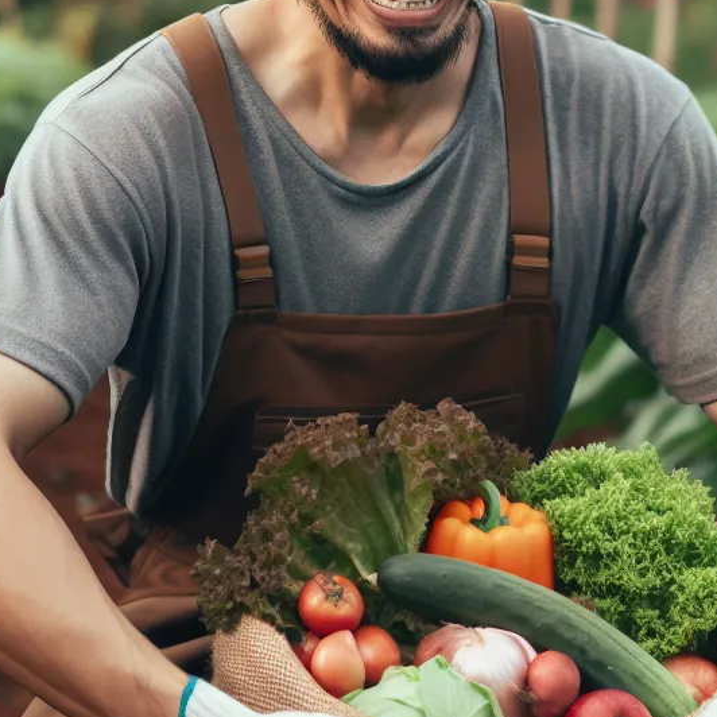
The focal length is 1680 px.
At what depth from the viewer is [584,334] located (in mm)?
3088

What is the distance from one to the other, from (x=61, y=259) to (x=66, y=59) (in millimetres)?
14068

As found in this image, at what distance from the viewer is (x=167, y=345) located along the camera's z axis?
279cm

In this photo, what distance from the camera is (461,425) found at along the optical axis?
2.53 m

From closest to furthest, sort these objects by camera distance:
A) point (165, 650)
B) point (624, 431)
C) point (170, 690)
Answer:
1. point (170, 690)
2. point (165, 650)
3. point (624, 431)

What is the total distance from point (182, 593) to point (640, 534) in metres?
0.88

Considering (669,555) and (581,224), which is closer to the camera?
(669,555)

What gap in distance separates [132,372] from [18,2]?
20.4 meters

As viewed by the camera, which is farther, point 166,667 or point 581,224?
point 581,224

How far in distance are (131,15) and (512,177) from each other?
1925 centimetres

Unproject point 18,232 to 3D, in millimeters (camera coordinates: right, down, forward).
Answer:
(-513, -191, 2557)

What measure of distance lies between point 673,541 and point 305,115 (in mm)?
1002

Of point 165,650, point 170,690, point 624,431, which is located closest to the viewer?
point 170,690

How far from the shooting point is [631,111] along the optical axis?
299 centimetres

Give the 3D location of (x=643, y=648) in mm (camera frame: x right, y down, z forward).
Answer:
(404, 411, 2384)

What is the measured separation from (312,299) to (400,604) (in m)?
0.70

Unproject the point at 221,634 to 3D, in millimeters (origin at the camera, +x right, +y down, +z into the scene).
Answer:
(-196, 395, 2458)

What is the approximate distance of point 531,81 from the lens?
298 cm

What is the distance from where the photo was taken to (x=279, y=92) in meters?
2.91

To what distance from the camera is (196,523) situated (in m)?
2.98

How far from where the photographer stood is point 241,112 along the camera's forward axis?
9.40 feet

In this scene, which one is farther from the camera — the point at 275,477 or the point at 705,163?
the point at 705,163

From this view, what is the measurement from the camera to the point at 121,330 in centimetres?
260
